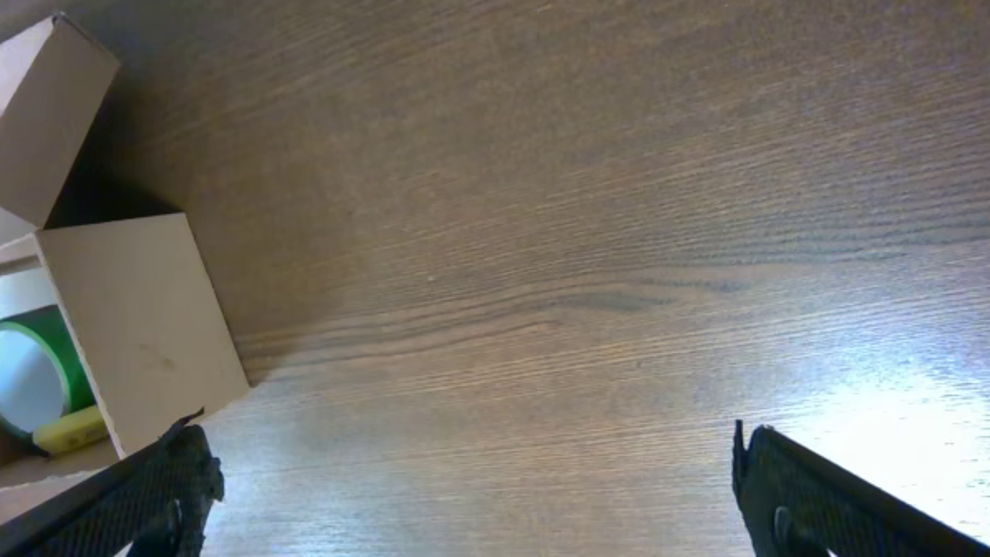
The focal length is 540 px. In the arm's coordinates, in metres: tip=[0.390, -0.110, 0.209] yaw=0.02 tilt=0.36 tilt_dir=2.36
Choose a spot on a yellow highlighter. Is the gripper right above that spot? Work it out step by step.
Yellow highlighter: pixel (80, 430)
Spot straight below the gripper: (580, 253)
Gap right in the picture ≈ -0.323 m
Gap up in the picture ≈ -0.127 m
Picture right, in the arm's axes = (cos(yaw), sin(yaw)) = (cos(0.02), sin(0.02)) = (1.000, 0.020)
Picture up, in the arm's axes = (-sin(yaw), cos(yaw)) = (-0.020, 1.000)
Move = gap right * picture right + gap up * picture up = -0.323 * (1.000, 0.020) + (-0.127) * (-0.020, 1.000) = (-0.320, -0.133) m
Target = tip + move = (0.390, -0.110) + (-0.320, -0.133) = (0.070, -0.243) m
Distance to move = sqrt((-0.320)^2 + (-0.133)^2) = 0.347 m
Lined up (within 0.02 m)? 0.347 >= 0.02, so no
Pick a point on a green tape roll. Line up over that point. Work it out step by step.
Green tape roll: pixel (29, 367)
Spot straight below the gripper: (580, 253)
Gap right in the picture ≈ -0.370 m
Gap up in the picture ≈ -0.089 m
Picture right, in the arm's axes = (cos(yaw), sin(yaw)) = (cos(0.02), sin(0.02)) = (1.000, 0.020)
Picture up, in the arm's axes = (-sin(yaw), cos(yaw)) = (-0.020, 1.000)
Move = gap right * picture right + gap up * picture up = -0.370 * (1.000, 0.020) + (-0.089) * (-0.020, 1.000) = (-0.368, -0.096) m
Target = tip + move = (0.390, -0.110) + (-0.368, -0.096) = (0.022, -0.206) m
Distance to move = sqrt((-0.368)^2 + (-0.096)^2) = 0.380 m
Lined up before moving (within 0.02 m)? 0.380 >= 0.02, so no
